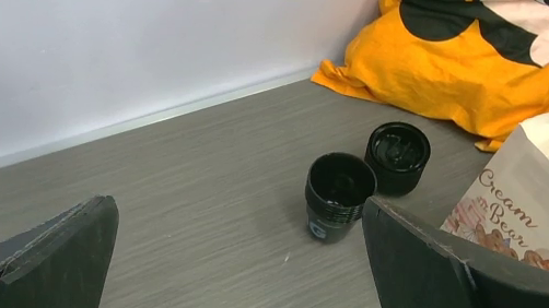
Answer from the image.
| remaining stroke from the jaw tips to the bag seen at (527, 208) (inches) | 6 |
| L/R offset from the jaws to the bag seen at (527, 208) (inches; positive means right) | 12 |
